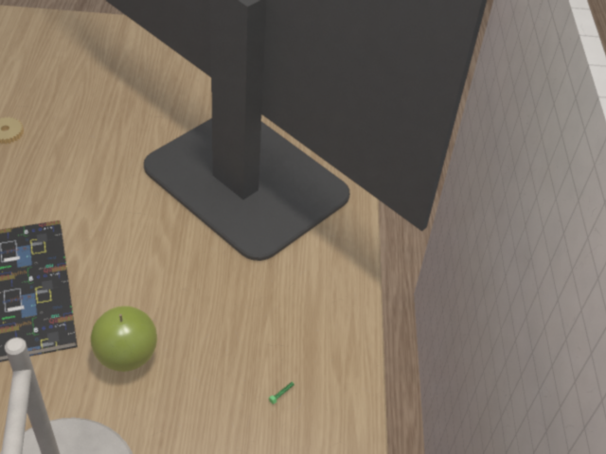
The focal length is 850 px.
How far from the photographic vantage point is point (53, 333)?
0.88 m

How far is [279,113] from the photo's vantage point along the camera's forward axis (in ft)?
3.01

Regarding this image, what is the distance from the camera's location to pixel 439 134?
0.75 m

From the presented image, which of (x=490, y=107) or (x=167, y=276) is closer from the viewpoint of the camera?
(x=167, y=276)

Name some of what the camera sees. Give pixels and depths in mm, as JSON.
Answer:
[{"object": "gear", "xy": [6, 135], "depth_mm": 1066}, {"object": "monitor", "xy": [323, 94], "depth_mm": 845}, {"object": "book", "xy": [10, 293], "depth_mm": 904}]

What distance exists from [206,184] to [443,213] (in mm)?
599

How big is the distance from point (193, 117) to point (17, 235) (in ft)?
0.94

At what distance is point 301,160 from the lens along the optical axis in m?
1.07

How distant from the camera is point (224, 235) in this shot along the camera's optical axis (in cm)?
97.9

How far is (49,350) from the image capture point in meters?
0.87

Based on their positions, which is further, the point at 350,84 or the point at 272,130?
the point at 272,130

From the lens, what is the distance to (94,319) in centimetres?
90.2

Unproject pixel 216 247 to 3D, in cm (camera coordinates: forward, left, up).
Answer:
(97.9, 9.9, -2.3)

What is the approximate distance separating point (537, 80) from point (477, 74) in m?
0.32

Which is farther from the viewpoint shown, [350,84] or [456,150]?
[456,150]

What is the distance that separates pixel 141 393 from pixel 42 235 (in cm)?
23.3

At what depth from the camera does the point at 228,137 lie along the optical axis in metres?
0.97

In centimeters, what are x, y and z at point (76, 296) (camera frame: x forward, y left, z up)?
(92.0, 24.4, -7.5)
